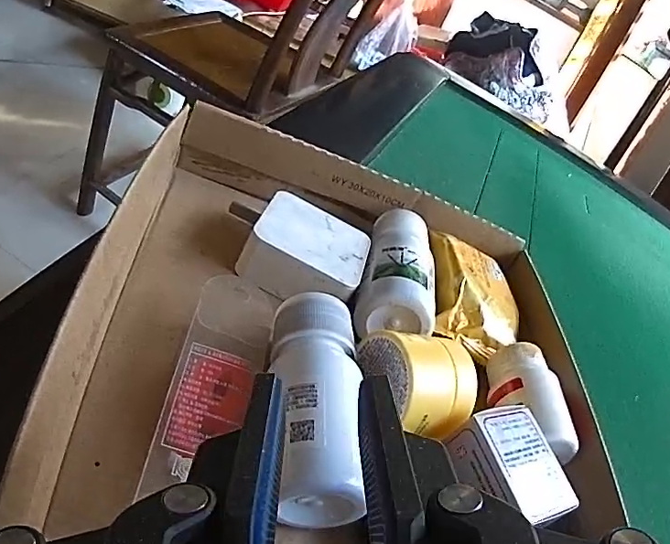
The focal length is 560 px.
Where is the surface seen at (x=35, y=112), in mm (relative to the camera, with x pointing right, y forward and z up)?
(-953, 1570, 509)

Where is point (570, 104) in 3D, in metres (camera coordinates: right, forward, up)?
(0.937, 2.036, 0.658)

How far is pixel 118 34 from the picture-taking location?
1.061m

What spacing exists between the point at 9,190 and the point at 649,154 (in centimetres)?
172.3

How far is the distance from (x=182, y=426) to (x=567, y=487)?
139 millimetres

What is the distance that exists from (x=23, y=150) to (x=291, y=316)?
5.052 feet

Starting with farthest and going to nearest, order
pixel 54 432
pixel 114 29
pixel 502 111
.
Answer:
pixel 114 29 → pixel 502 111 → pixel 54 432

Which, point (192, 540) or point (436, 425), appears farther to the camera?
point (436, 425)

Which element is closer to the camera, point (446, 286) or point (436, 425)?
point (436, 425)

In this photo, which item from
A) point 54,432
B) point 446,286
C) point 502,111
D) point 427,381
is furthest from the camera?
point 502,111

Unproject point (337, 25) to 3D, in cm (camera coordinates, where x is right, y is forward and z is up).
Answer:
(0.7, 108.2, 50.6)

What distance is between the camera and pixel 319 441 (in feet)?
0.511

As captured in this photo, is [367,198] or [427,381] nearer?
[427,381]

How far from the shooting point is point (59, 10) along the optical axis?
2.159m

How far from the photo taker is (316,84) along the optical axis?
1.226 m

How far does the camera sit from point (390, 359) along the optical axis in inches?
7.52

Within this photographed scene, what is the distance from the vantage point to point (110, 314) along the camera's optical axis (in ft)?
0.634

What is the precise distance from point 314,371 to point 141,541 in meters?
0.109

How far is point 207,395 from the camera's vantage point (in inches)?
7.28

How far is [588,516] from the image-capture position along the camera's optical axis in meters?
0.198

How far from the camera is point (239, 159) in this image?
274 millimetres

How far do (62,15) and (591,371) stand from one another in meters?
2.577

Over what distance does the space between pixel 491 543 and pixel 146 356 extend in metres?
0.150
